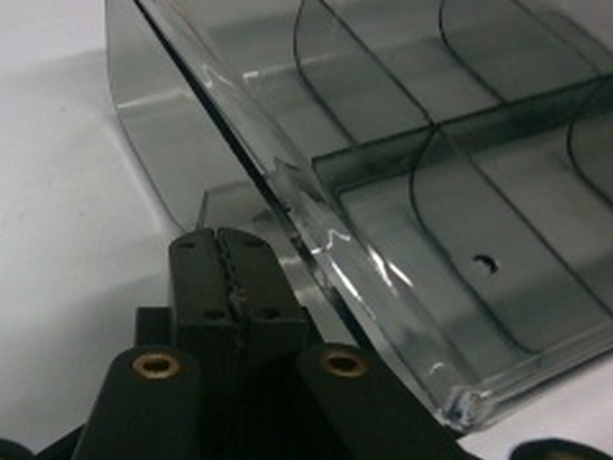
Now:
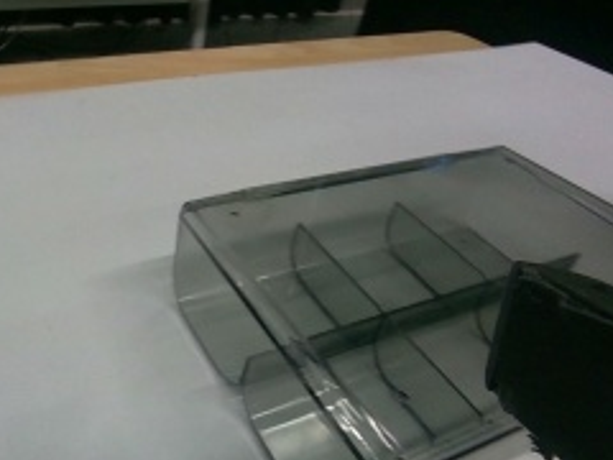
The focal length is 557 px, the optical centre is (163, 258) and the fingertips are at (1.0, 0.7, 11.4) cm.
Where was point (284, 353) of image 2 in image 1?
[265, 188]
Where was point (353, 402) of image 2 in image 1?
[373, 262]
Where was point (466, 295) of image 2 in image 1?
[560, 101]
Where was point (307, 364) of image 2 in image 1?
[303, 204]
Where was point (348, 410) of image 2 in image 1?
[361, 274]
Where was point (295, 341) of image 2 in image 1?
[286, 165]
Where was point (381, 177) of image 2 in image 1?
out of view
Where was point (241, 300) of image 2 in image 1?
[200, 101]
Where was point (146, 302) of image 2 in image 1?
[71, 114]
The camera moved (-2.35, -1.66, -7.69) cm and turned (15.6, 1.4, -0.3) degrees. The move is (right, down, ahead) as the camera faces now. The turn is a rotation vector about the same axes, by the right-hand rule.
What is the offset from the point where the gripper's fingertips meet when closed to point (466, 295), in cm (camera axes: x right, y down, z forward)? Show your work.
Same point in image 1: (560, 101)
Lens distortion: small
Corrected for the turn = (560, 101) rotated by (-15.6, -1.4, 0.3) degrees = (526, 260)
Parallax in x = 526 - 466 = 60 px
Pixels from centre = 526 - 163 = 363 px
Depth = (focal length * move right - pixels from centre * move ahead) / parallax = (557 * (-2.35) - 363 * (-7.69)) / 60 = (-1308.95 - (-2791.47)) / 60 = 1482.52 / 60 = 24.7 cm
Right of the camera = (x - centre x) * depth / focal length = (466 - 163) * 24.7 / 557 = 13.4 cm
Down from the camera = (y - centre y) * depth / focal length = (295 - 258) * 24.7 / 557 = 1.6 cm
Offset = (right, down, depth) - fingertips = (13.4, 1.6, 24.7) - (1.0, 0.7, 11.4) = (12.4, 0.9, 13.3) cm
If I closed now, would that point be between the fingertips? no
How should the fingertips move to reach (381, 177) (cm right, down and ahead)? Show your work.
Same point in image 1: out of view, so can't triangulate
Depth: about 24.3 cm
Right of the camera = (x - centre x) * depth / focal length = (381 - 163) * 24.3 / 557 = 9.5 cm
Down from the camera = (y - centre y) * depth / focal length = (177 - 258) * 24.3 / 557 = -3.5 cm
Offset = (right, down, depth) - fingertips = (9.5, -3.5, 24.3) - (1.0, 0.7, 11.4) = (8.5, -4.2, 12.9) cm
If I closed now, would that point be between the fingertips? no
